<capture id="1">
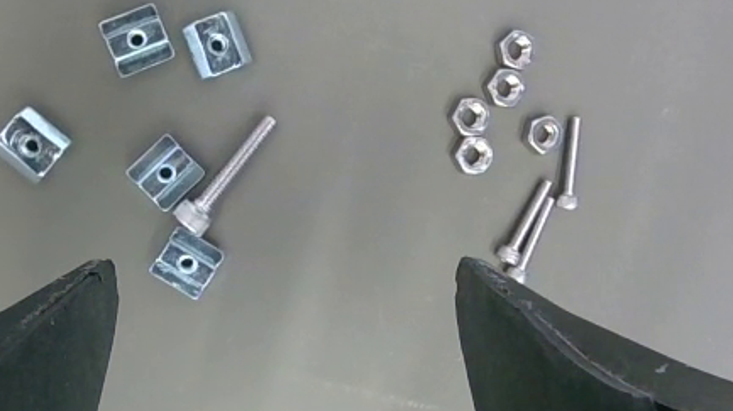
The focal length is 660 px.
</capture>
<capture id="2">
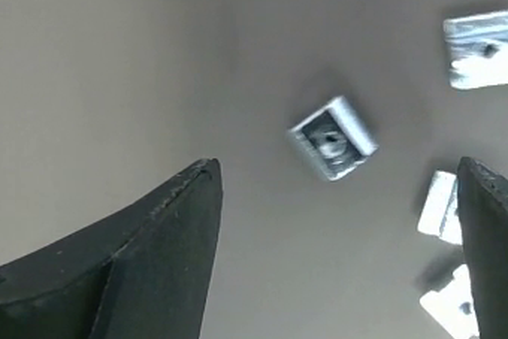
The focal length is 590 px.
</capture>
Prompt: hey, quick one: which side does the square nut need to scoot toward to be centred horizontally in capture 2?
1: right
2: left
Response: 2

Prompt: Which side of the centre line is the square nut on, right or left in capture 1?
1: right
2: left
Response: 2

